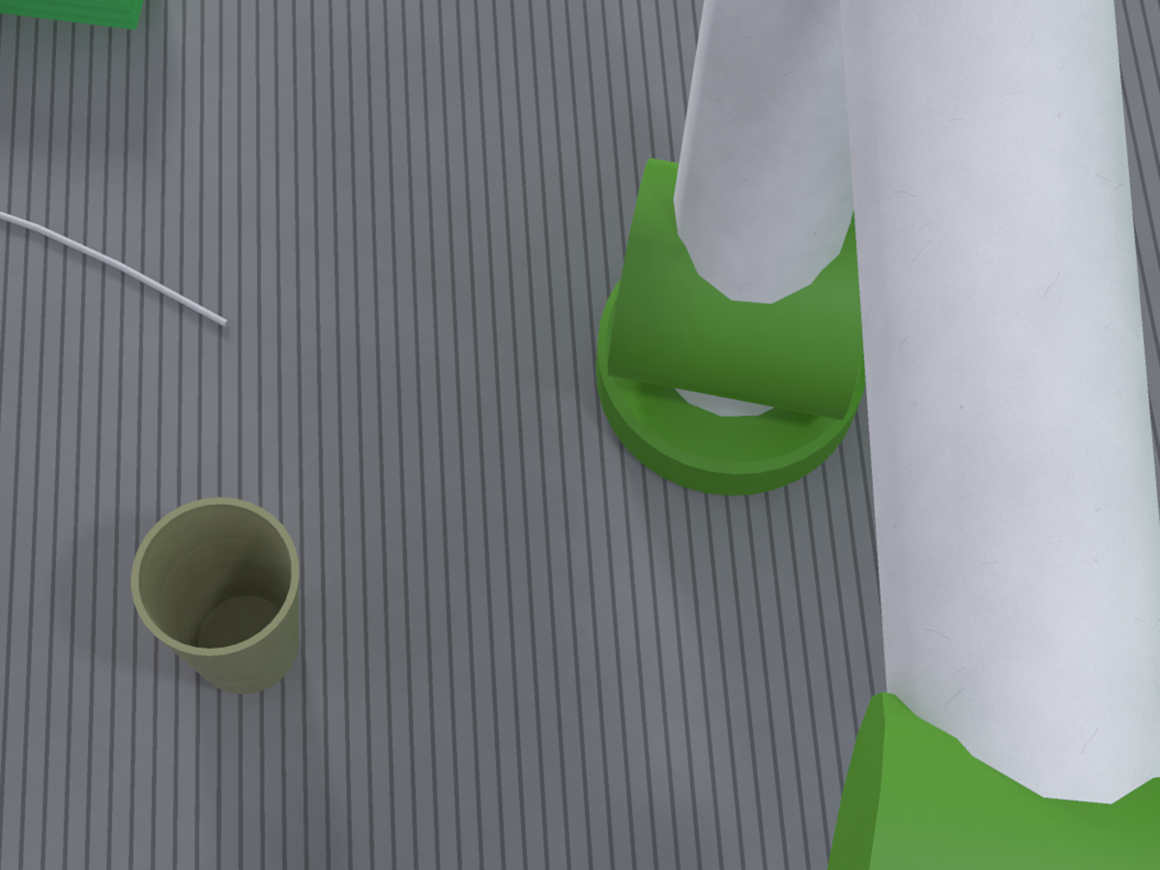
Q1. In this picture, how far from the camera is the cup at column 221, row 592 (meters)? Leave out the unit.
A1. 0.888

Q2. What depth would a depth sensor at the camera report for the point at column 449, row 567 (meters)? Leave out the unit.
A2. 0.909

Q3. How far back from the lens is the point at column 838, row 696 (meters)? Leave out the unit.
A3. 0.889

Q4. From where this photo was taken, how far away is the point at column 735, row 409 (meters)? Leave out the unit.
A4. 0.896

